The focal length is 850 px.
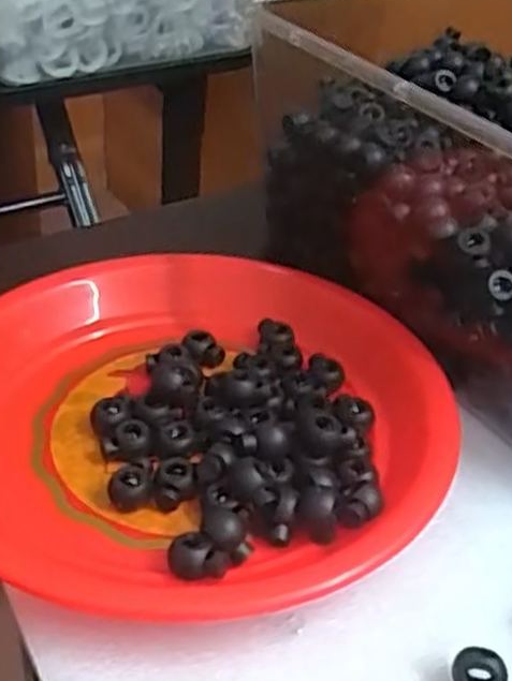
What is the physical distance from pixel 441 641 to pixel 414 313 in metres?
0.17

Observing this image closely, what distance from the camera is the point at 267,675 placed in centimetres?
29.6

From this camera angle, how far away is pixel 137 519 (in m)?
0.34

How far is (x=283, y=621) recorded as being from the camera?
309 millimetres

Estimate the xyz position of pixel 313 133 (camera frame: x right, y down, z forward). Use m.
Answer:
(0.031, -0.109, 0.446)

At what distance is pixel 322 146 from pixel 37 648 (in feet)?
0.91

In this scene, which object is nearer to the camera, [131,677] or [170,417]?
[131,677]

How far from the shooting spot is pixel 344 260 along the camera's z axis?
0.46m

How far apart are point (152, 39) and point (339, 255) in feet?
1.20

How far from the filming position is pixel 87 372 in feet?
1.35

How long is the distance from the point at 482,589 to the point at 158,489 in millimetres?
131

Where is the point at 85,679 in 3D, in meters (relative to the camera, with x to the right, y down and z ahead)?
(-0.057, 0.114, 0.290)

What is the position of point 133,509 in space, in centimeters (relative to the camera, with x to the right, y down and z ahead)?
(-4.9, 6.7, 34.2)

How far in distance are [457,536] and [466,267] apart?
0.12 m

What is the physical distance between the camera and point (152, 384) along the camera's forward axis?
38.9cm

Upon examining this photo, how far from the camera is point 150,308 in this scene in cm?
45.3

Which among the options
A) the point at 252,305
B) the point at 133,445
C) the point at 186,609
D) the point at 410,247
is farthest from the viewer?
the point at 252,305

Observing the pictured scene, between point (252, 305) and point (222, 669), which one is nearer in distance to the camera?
point (222, 669)

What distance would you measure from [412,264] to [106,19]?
1.344 feet

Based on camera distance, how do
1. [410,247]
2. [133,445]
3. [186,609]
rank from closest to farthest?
[186,609] < [133,445] < [410,247]

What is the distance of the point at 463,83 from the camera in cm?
48.6

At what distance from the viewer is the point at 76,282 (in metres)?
0.44

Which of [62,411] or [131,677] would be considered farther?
[62,411]
